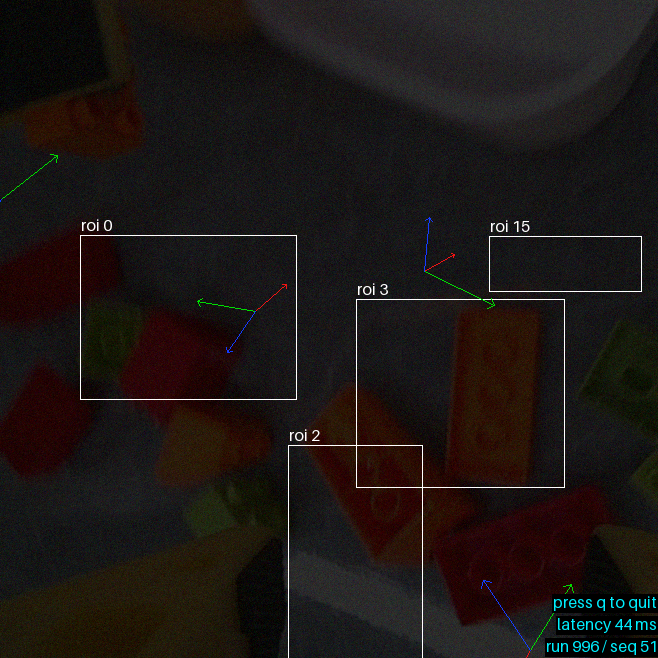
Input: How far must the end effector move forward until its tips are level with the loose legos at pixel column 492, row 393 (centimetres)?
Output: 15.1 centimeters.
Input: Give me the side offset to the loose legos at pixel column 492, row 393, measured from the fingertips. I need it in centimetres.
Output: Right 2.4 centimeters.
